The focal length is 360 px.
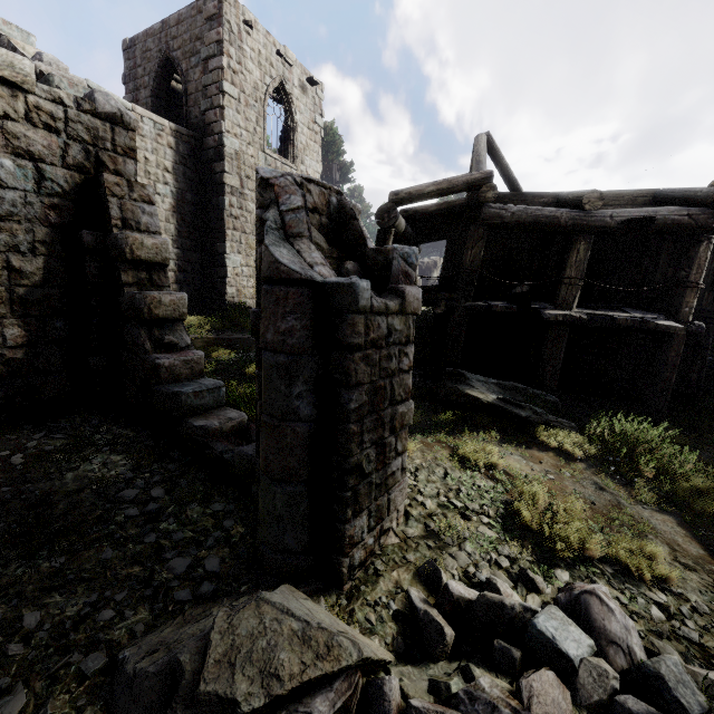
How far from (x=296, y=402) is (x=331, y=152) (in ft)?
153

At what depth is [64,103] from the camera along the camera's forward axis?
566cm

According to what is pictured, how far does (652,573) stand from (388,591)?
3.19m

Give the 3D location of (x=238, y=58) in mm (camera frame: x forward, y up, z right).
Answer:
(12828, 10724, -4269)

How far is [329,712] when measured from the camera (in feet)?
7.41

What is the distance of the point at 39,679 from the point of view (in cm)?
255

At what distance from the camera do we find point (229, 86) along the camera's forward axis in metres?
12.5

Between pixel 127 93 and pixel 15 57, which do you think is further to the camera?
pixel 127 93

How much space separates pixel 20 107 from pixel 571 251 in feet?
33.8

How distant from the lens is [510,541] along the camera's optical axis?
171 inches

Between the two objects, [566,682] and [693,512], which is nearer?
[566,682]

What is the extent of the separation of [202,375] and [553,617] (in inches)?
219

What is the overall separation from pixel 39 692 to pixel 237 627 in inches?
60.2

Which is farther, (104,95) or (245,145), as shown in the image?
(245,145)

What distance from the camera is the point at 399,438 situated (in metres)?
4.16

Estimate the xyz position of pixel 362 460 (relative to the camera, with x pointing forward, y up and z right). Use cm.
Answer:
(348, -101, 5)

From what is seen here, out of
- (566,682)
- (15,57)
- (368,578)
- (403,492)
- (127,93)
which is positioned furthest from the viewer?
(127,93)

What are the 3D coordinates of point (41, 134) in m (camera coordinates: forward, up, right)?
(5.49, 3.42, -4.85)

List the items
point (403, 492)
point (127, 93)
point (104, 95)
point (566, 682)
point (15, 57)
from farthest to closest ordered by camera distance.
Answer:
point (127, 93)
point (104, 95)
point (15, 57)
point (403, 492)
point (566, 682)

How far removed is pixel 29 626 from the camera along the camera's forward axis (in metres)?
2.86

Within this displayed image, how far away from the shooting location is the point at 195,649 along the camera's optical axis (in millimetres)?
2277

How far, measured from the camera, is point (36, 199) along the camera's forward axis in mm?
5523

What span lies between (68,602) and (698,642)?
5.92m
